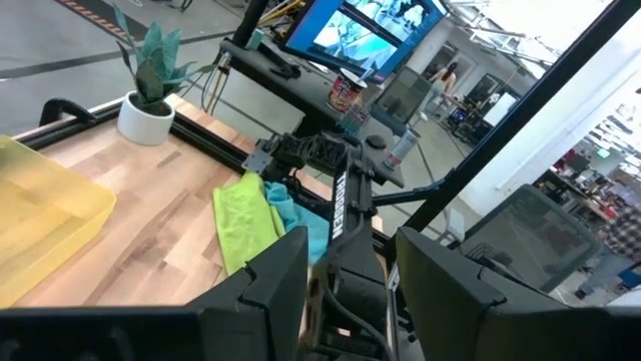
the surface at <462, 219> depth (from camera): 166 cm.
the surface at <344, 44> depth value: 112 cm.
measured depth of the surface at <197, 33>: 385 cm.
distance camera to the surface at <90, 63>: 242 cm.
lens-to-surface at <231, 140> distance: 87 cm.
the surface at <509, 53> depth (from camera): 417 cm.
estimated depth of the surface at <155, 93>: 64 cm.
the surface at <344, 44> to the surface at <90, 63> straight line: 228 cm.
